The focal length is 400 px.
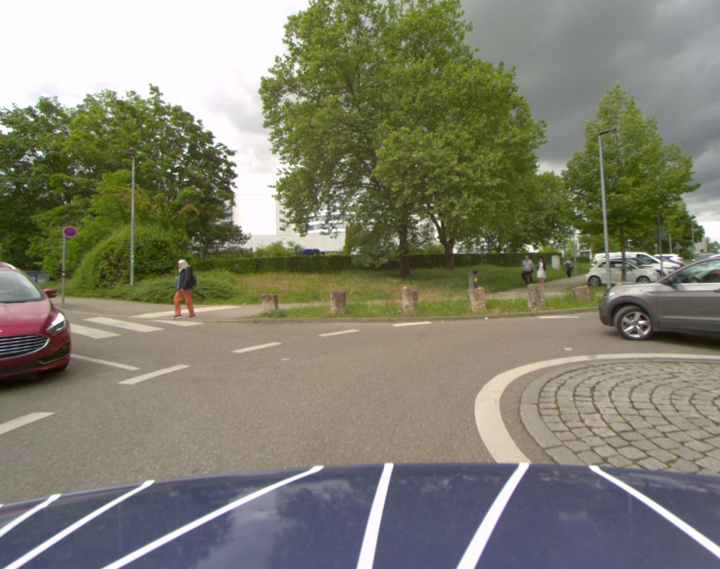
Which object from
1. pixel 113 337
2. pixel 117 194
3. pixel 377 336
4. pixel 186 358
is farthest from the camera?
pixel 117 194

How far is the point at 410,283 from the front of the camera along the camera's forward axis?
20.5 m

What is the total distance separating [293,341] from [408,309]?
3526 millimetres

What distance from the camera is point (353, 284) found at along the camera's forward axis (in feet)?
68.0

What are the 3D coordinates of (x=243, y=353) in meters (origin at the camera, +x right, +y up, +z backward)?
(-2.18, -1.29, -7.90)

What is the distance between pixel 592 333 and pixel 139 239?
1842cm

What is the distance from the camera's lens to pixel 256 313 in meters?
13.7

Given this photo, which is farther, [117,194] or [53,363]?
[117,194]

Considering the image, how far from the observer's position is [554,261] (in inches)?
1507

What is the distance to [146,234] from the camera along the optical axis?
19392 millimetres

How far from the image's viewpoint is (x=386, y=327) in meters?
10.3

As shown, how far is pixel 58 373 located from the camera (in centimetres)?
589

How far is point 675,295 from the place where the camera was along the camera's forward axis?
637 centimetres

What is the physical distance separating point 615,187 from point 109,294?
23.8m

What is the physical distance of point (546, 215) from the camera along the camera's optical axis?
141 ft

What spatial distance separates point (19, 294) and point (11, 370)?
205 centimetres

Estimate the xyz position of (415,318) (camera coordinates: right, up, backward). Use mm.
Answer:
(1512, -879, -10371)

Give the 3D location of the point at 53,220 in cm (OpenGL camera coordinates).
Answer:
(-2074, 448, -2886)

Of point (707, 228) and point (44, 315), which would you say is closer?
point (44, 315)

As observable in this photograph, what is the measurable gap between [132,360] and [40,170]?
103 ft

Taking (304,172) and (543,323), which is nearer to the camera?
(543,323)

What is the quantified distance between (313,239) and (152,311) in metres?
51.9

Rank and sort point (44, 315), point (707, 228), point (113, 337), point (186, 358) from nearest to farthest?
point (44, 315), point (186, 358), point (113, 337), point (707, 228)
